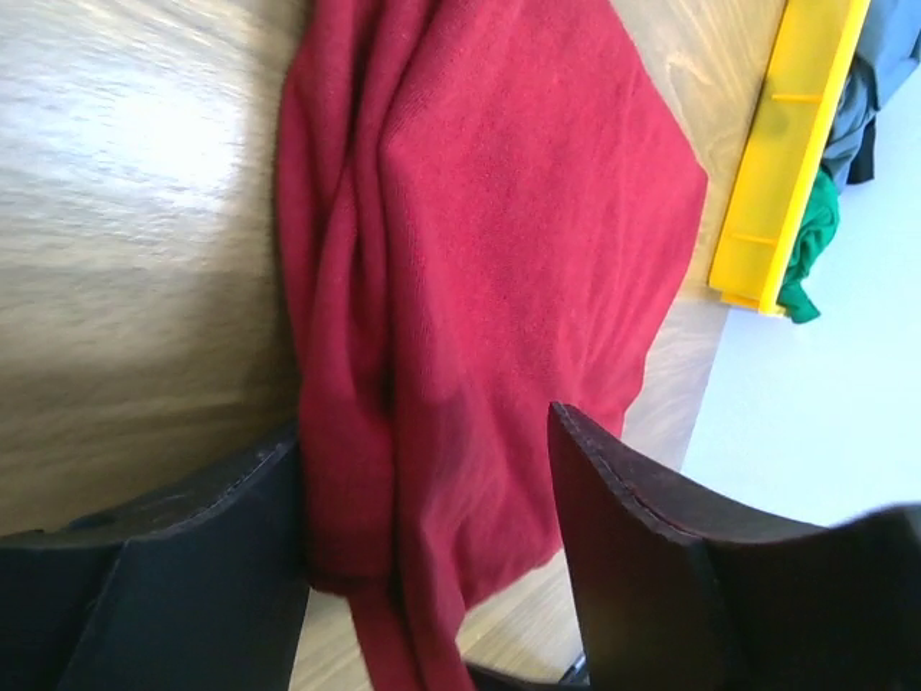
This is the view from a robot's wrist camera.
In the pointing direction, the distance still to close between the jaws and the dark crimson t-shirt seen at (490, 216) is 4.9 cm.
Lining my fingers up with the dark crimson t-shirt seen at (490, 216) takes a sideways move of 1.3 cm right.
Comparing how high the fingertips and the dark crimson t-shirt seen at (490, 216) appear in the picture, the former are lower.
